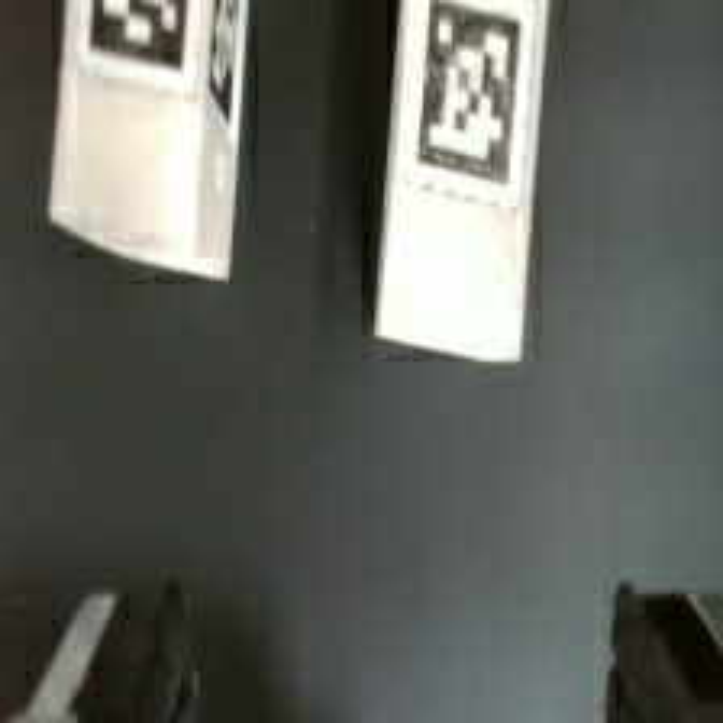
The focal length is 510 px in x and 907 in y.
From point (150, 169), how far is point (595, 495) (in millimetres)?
120

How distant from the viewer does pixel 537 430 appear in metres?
0.14

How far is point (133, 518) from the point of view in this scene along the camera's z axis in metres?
0.13

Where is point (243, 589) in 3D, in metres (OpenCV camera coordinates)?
(-0.033, 0.035, 0.135)

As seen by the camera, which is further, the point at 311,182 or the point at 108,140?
the point at 311,182

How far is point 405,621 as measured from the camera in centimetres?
13.7

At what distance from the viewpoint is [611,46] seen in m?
0.14

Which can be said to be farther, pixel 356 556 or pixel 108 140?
pixel 356 556

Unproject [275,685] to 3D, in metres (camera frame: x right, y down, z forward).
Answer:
(-0.024, 0.049, 0.135)

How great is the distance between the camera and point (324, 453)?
0.449 ft

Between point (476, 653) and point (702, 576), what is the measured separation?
2.51 inches

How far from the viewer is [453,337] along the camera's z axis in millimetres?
108

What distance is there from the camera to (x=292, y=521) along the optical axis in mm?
136

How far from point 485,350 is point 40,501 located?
0.379 ft

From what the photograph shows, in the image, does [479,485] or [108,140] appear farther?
[479,485]

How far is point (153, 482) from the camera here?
13.5 cm

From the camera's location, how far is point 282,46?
0.14 m

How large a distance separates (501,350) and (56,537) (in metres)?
0.12

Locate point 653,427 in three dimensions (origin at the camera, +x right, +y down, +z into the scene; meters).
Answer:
(0.079, 0.011, 0.140)

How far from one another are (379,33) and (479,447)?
68 mm

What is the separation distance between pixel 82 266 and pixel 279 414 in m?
0.06
